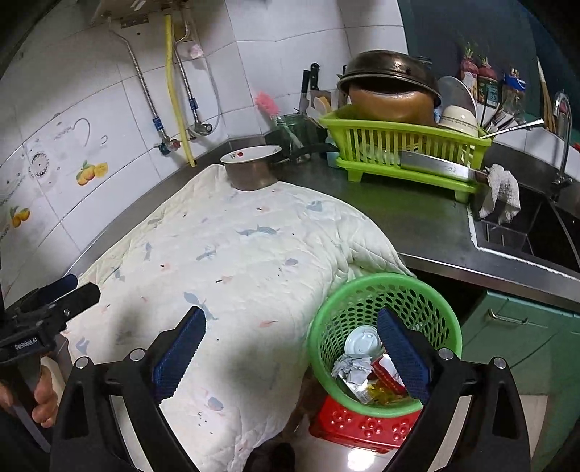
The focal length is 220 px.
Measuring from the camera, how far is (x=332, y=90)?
0.662 metres

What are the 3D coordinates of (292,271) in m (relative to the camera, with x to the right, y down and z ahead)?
(0.006, 0.042, 0.373)

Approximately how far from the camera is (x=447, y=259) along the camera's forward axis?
0.330 metres

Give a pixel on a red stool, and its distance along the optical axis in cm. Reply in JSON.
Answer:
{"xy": [348, 425], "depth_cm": 40.0}

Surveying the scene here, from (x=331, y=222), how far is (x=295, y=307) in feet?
0.653

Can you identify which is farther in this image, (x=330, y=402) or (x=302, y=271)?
(x=330, y=402)

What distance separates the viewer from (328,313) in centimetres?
39.2

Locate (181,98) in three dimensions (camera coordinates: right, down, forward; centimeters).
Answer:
(-34.0, -47.0, 53.3)

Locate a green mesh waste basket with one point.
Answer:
(366, 301)

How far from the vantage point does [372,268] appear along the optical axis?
41.3 cm

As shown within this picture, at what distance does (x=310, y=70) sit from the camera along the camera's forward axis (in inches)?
24.83

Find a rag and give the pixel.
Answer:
(502, 192)

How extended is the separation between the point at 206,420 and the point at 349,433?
0.381m

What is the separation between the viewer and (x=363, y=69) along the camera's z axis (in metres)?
0.353

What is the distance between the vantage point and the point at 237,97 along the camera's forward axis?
2.041 ft

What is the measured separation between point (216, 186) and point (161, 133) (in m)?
0.262

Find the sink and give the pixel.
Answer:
(526,232)

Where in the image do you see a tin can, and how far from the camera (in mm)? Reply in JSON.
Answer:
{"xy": [364, 340], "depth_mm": 475}

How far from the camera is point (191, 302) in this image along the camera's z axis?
365 millimetres

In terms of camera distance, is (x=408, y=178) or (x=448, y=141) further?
(x=408, y=178)

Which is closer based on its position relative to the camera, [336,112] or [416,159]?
[416,159]

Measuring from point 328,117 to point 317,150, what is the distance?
100 mm
